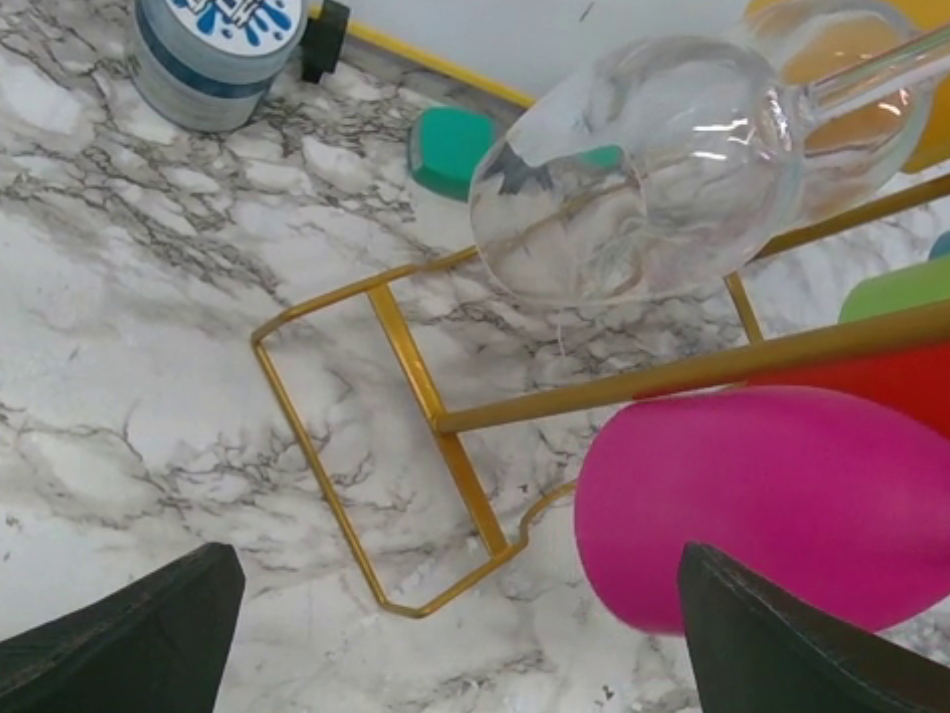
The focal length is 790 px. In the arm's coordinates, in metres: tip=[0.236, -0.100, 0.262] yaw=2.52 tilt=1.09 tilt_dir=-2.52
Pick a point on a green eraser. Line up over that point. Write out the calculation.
Green eraser: at (450, 139)
Spot straight below the gripper: (191, 557)
Error right in the image ≈ 0.119 m
Error up in the image ≈ 0.227 m
Image right, in the arm's axes = (cos(yaw), sin(yaw)) = (cos(2.52), sin(2.52)) = (-0.813, 0.582)
Image up, in the arm's axes = (-sin(yaw), cos(yaw)) = (-0.582, -0.813)
Move = error right × image right + error up × image up = 0.119 × (-0.813, 0.582) + 0.227 × (-0.582, -0.813) = (-0.229, -0.115) m
Goal = tip + move = (0.236, -0.100) + (-0.229, -0.115) = (0.007, -0.215) m
Distance to move = √((-0.229)² + (-0.115)²) = 0.256 m
Lined up already (within 0.02 m)? 0.256 ≥ 0.02, so no
